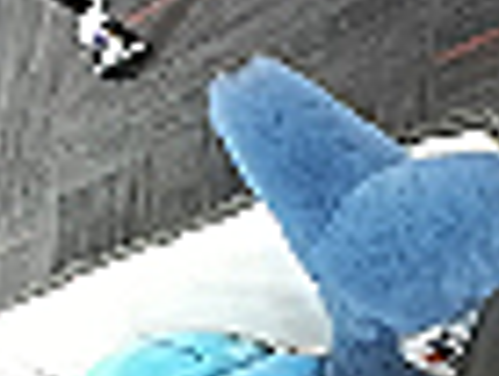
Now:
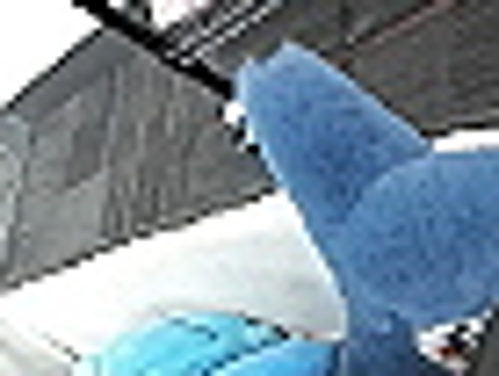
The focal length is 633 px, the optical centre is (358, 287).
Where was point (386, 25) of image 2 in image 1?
out of view
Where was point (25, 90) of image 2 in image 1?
out of view
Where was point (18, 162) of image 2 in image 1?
out of view
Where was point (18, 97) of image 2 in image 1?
out of view
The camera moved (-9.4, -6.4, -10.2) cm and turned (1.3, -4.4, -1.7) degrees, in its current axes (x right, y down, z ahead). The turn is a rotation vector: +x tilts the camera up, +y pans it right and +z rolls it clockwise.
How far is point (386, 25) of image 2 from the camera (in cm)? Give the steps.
In image 1: out of view, so can't triangulate
Depth by eye ≈ 92.7 cm
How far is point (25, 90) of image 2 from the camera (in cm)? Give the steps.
In image 1: out of view, so can't triangulate
Depth by eye ≈ 160.0 cm
